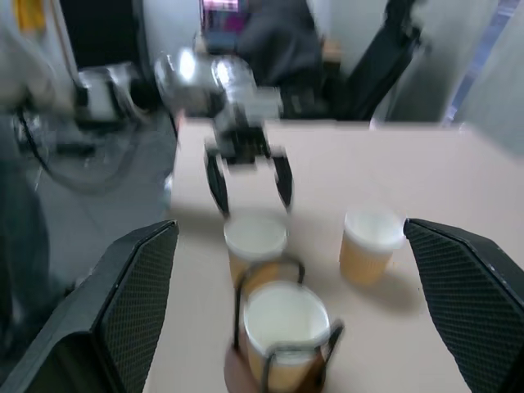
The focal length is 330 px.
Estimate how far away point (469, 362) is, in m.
0.073
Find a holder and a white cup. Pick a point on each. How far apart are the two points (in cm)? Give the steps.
Holder: at (241, 381), depth ≈ 30.7 cm
White cup: at (255, 237), depth ≈ 37.4 cm
Gap across the image ≈ 13.0 cm
Depth gap = 37.4 − 30.7 = 6.7 cm
Straight-line distance = √(gap across the image² + depth gap²) = √(13.0² + 6.7²) = 14.6 cm
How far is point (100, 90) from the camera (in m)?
0.391
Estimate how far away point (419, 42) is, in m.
1.085
